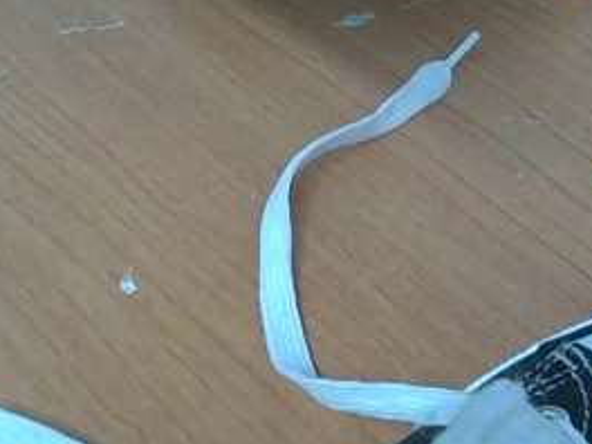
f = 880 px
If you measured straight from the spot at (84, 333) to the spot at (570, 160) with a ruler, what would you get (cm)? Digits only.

14

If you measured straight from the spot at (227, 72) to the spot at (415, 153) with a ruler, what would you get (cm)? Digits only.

7

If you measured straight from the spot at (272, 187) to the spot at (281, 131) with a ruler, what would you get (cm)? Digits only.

2

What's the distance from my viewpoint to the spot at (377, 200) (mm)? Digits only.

245

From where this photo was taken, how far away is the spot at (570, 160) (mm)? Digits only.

253

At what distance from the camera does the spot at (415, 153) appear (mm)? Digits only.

256

